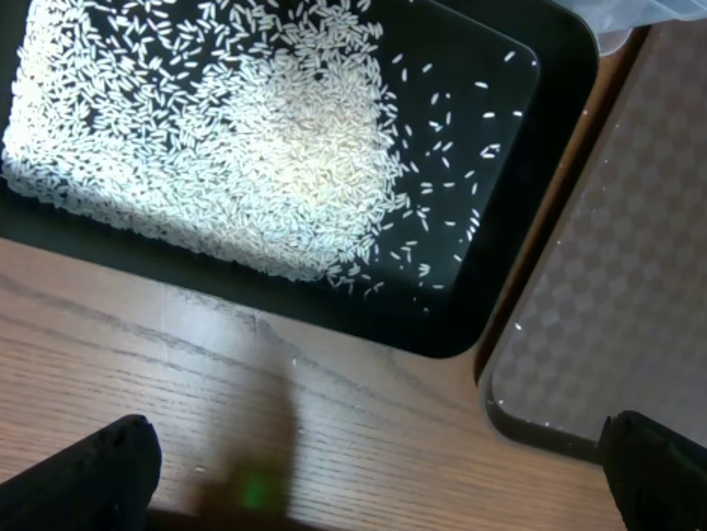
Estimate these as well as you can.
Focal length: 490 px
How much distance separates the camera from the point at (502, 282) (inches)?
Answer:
I'd say 10.8 in.
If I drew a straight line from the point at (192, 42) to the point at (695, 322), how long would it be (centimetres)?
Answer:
They're about 36.2 cm apart.
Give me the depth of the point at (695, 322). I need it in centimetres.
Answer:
That's 32.9 cm.
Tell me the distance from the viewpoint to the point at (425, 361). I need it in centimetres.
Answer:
The camera is 31.6 cm from the point at (425, 361).
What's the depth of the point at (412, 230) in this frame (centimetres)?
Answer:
Estimated at 28.6 cm.
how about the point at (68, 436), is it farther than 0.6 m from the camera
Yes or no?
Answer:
No
